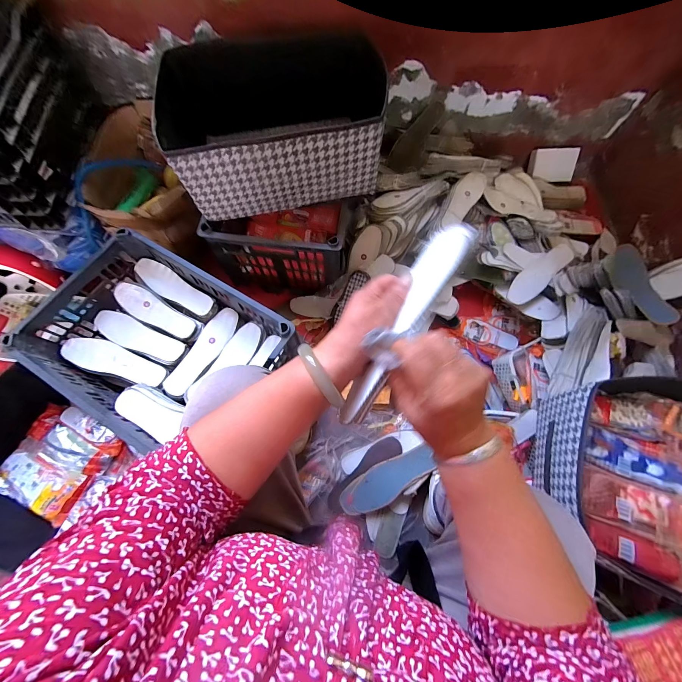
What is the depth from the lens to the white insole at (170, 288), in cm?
72.4
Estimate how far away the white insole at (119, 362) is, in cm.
66.6
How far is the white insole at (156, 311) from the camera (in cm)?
70.1
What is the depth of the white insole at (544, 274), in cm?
79.0
